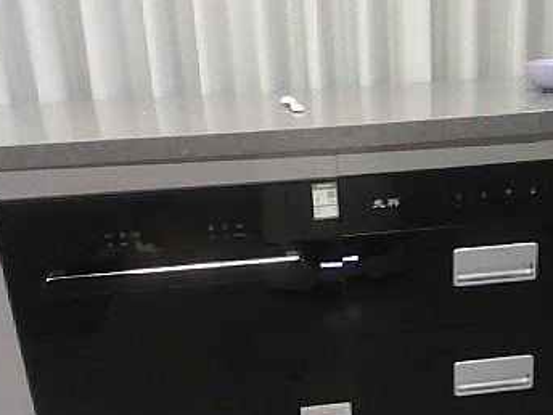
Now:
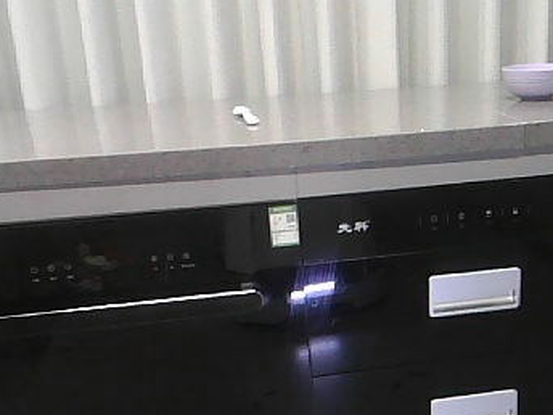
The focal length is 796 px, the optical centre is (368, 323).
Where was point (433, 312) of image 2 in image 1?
[457, 282]
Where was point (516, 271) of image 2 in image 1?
[534, 245]
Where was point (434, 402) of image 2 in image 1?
[457, 365]
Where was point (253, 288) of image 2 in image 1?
[296, 255]
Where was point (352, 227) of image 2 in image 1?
[386, 203]
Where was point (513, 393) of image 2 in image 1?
[530, 358]
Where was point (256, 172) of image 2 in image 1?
[301, 153]
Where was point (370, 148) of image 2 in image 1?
[402, 132]
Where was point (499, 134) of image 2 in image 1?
[518, 120]
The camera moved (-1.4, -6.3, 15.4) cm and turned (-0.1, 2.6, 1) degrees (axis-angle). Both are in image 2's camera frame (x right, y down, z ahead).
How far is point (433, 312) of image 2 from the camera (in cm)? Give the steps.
In image 1: (457, 282)
Lens distortion: small
With the camera's turn undone = (457, 282) rotated by (0.1, -2.6, -1) degrees = (420, 280)
Disparity in y = 280 - 312 = -32 px
Pixels from centre = 280 - 323 = -43 px
Depth = (focal length * move down - pixels from centre * move ahead) / disparity = (796 * (-6.3) - (-43) * 15.4) / (-32) = (-5014.8 - (-662.2)) / (-32) = -4352.6 / (-32) = 136.0 cm
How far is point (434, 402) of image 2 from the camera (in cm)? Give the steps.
In image 1: (457, 365)
Lens distortion: small
With the camera's turn undone = (457, 365) rotated by (0.1, -2.6, -1) degrees = (421, 362)
Disparity in y = 362 - 402 = -40 px
Pixels from centre = 362 - 323 = 39 px
Depth = (focal length * move down - pixels from centre * move ahead) / disparity = (796 * (-6.3) - 39 * 15.4) / (-40) = (-5014.8 - 600.6) / (-40) = -5615.4 / (-40) = 140.4 cm
